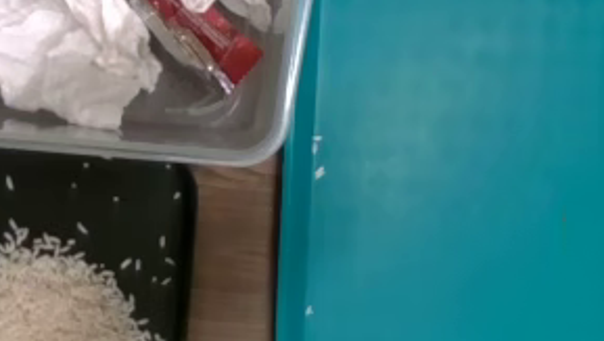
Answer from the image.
Taking 20 centimeters as the threshold, is the spot at (1, 279) beyond it from the camera?
Answer:
Yes
Depth to the spot at (531, 212), please.
Answer:
Roughly 38.4 centimeters
The spot at (24, 252) — depth?
Answer:
Roughly 36.5 centimeters
How far off is the spot at (212, 197) from whoever took this picture?
Answer:
Roughly 37.3 centimeters
Find out if the spot at (475, 306) is farther than 27 centimeters from the camera
Answer:
Yes
For this image, determine the depth of the spot at (95, 97).
Answer:
Roughly 32.7 centimeters
How far off is the spot at (421, 40) from whoever took this picture?
Answer:
Roughly 37.2 centimeters
